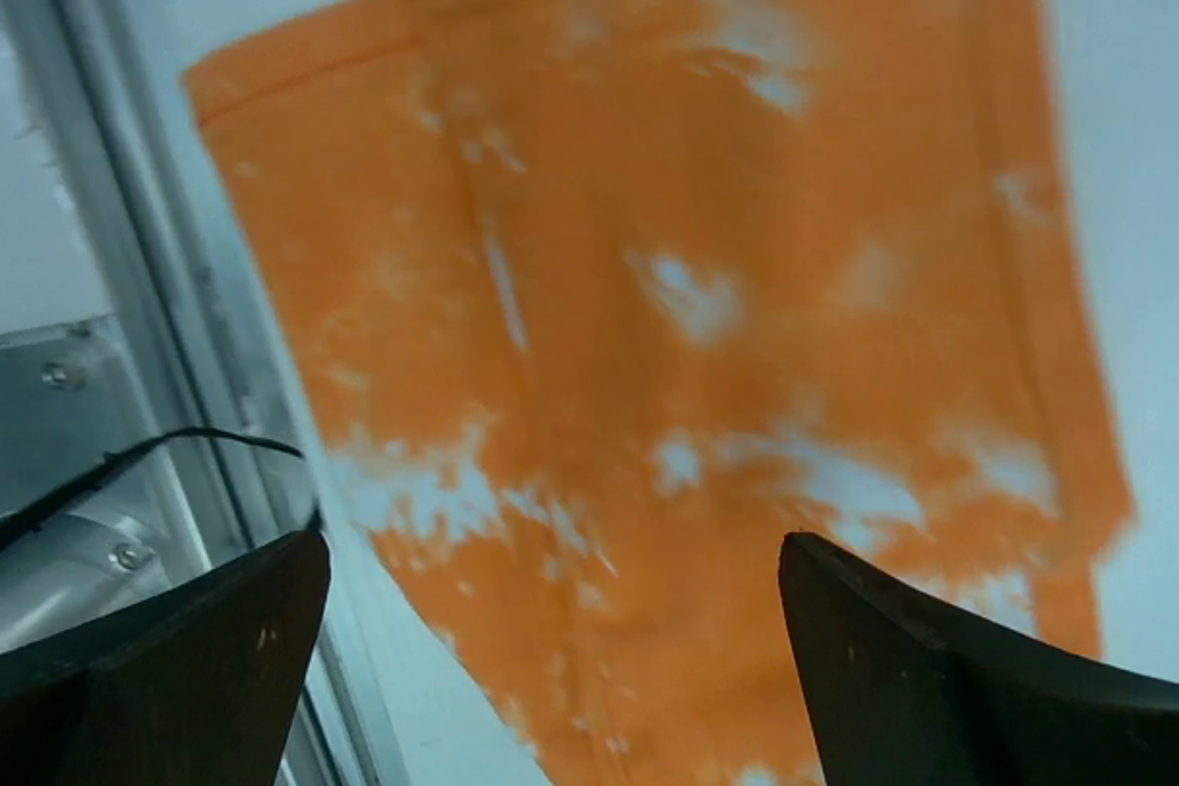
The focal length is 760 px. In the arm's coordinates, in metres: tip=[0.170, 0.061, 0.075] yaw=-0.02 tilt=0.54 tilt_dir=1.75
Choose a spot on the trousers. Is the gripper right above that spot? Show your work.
Trousers: at (730, 376)
Where the gripper would land: (593, 424)
Error right in the picture ≈ 0.039 m
Error up in the picture ≈ 0.015 m
Picture right, in the arm's axes = (cos(yaw), sin(yaw)) = (cos(-0.02), sin(-0.02)) = (1.000, -0.020)
Picture up, in the arm's axes = (-sin(yaw), cos(yaw)) = (0.020, 1.000)
Move = error right × picture right + error up × picture up = 0.039 × (1.000, -0.020) + 0.015 × (0.020, 1.000) = (0.039, 0.014) m
Goal = tip + move = (0.170, 0.061) + (0.039, 0.014) = (0.209, 0.075) m
Distance to move = √(0.039² + 0.014²) = 0.041 m
Lined up (within 0.02 m)? 0.041 ≥ 0.02, so no
